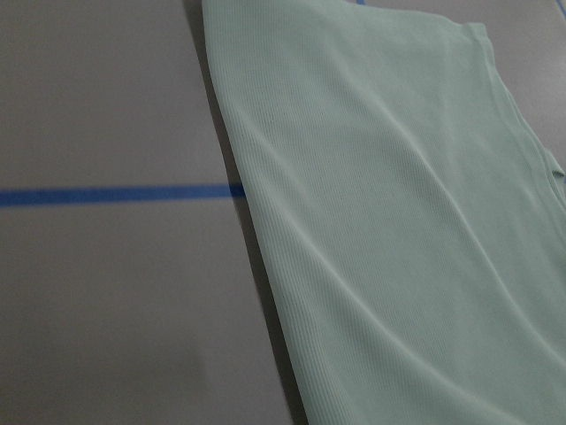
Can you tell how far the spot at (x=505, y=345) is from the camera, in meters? The depth is 0.298 m.
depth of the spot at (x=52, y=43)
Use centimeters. Its depth is about 25.1 cm.
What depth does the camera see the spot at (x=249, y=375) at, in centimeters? 21.9 cm or so.
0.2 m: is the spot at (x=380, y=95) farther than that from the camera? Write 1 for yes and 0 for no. 1
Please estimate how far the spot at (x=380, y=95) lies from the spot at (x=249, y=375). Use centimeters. They're about 25.0 cm apart.
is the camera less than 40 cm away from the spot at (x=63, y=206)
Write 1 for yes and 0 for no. 1
